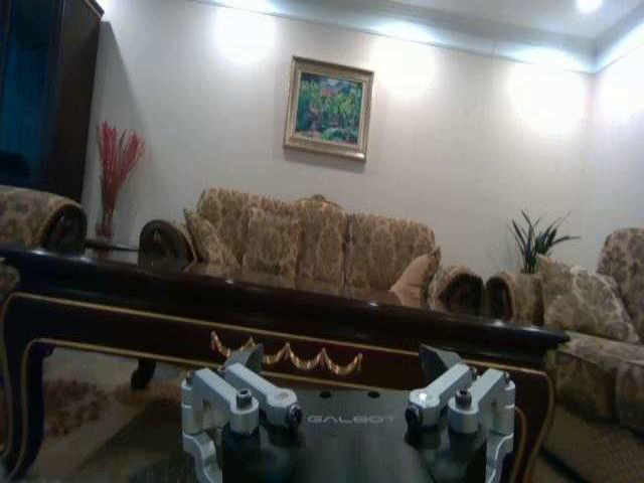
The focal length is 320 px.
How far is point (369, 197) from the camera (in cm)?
308.3
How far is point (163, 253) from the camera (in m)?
2.073
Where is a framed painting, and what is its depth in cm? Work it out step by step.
Position in the image: (329, 95)
Edges: (287, 104), (369, 112)
Apparent size = √((369 − 287)² + (112 − 104)²) = 82 px
Actual size ≈ 78.3 cm
Depth = focal length × actual size / apparent size = 320 × 78.3 / 82 = 305.6 cm
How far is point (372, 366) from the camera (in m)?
0.978
